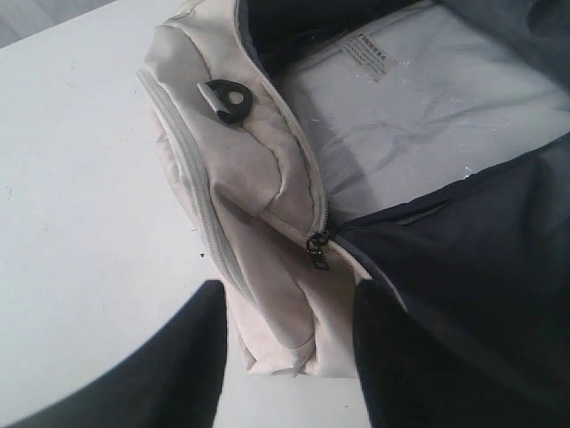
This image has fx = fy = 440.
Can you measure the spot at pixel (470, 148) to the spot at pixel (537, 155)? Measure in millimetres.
approximately 54 millimetres
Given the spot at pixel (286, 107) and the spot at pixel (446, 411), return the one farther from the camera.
the spot at pixel (286, 107)
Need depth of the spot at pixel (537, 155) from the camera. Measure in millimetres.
approximately 332 millimetres
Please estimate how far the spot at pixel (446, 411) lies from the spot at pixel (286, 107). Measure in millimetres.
approximately 257 millimetres
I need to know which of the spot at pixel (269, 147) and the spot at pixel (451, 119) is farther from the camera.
the spot at pixel (451, 119)
